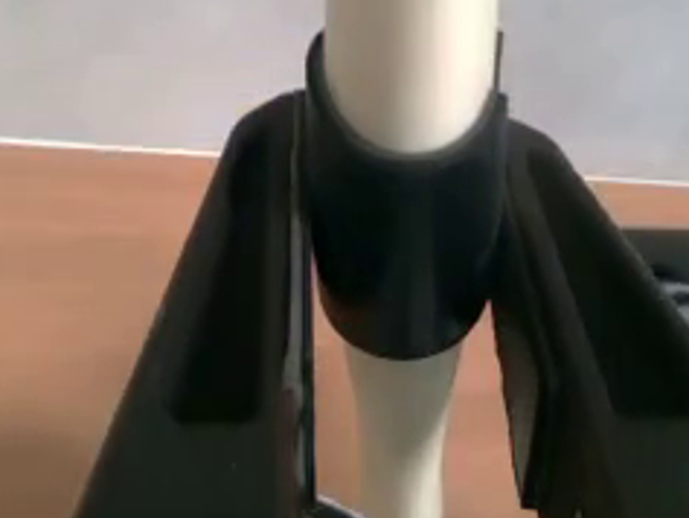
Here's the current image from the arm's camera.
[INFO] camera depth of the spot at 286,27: 70.6 cm
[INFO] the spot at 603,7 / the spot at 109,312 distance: 45.7 cm
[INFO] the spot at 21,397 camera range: 56.8 cm
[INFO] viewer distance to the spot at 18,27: 65.9 cm
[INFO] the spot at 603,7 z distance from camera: 75.6 cm
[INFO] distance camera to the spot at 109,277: 65.5 cm
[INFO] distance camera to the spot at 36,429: 55.8 cm
